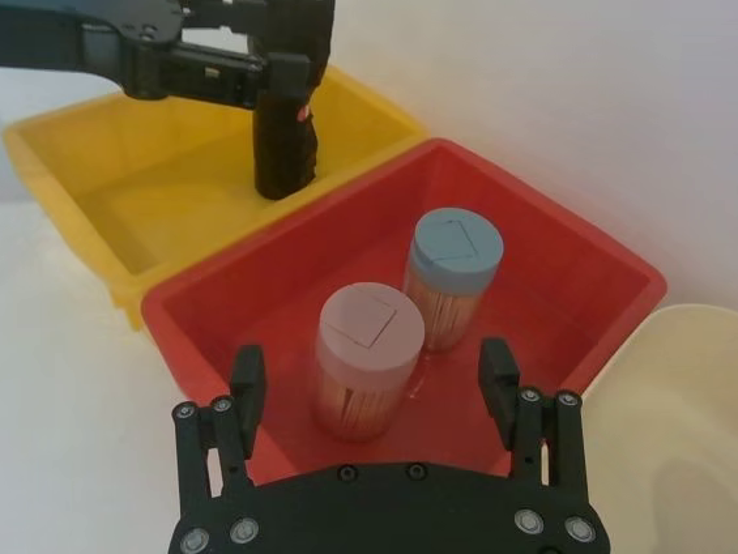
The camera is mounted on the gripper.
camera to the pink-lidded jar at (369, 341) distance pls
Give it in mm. 238 millimeters
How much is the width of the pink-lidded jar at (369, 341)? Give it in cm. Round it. 5 centimeters
